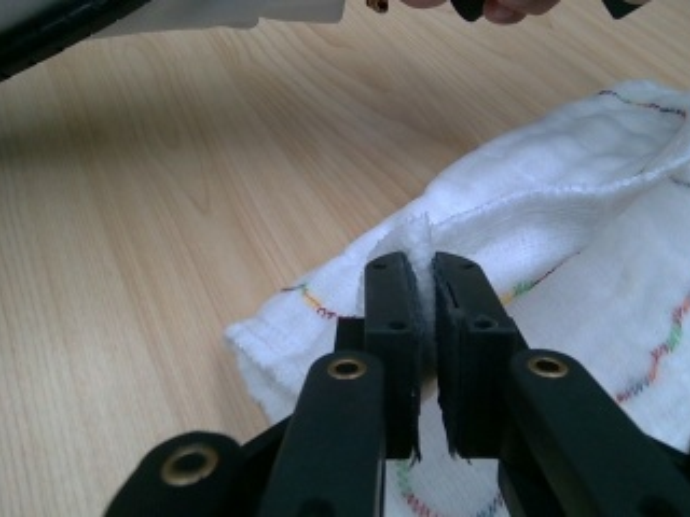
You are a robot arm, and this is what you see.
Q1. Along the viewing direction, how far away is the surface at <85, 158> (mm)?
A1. 240 millimeters

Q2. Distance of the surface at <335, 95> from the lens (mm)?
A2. 281 millimeters

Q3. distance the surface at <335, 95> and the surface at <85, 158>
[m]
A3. 0.137 meters

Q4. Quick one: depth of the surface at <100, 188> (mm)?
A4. 228 millimeters

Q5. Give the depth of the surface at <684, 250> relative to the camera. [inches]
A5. 8.4 inches

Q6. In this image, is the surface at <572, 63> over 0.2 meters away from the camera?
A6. yes

